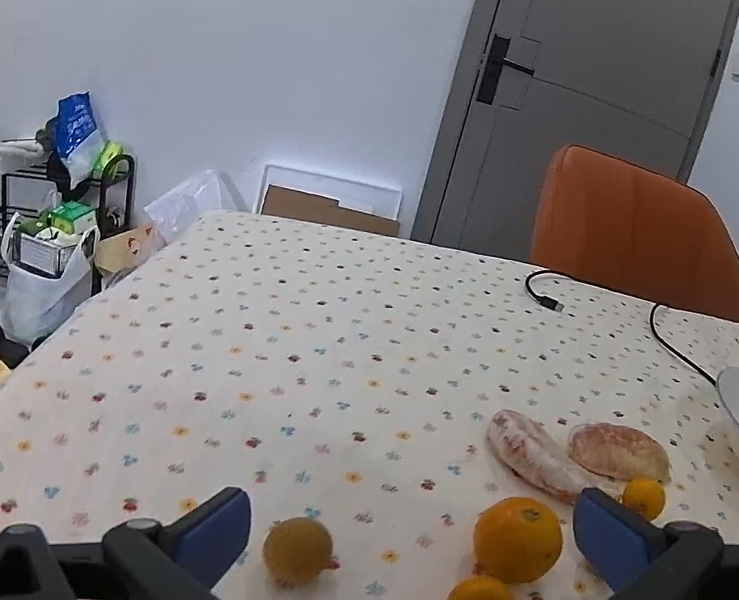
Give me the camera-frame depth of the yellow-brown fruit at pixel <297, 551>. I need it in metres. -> 0.187 m.
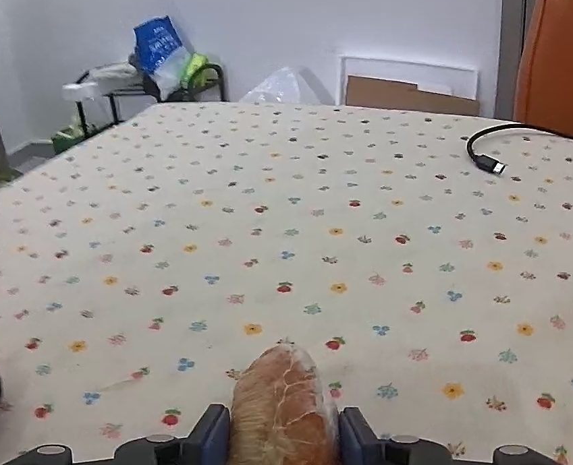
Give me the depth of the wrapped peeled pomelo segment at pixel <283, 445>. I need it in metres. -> 0.116 m.
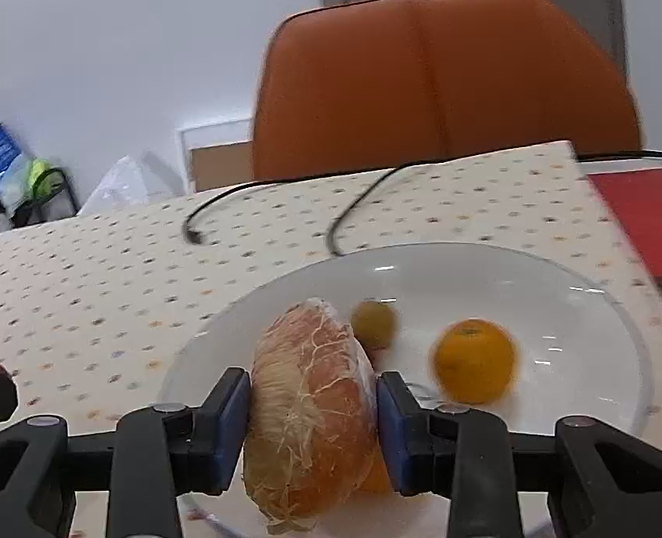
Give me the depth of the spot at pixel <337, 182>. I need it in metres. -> 0.542 m.
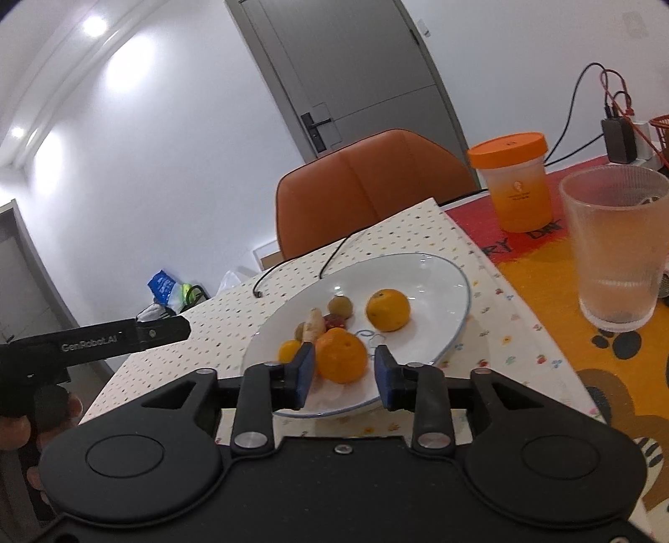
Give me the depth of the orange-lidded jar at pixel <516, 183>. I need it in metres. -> 0.302 m.
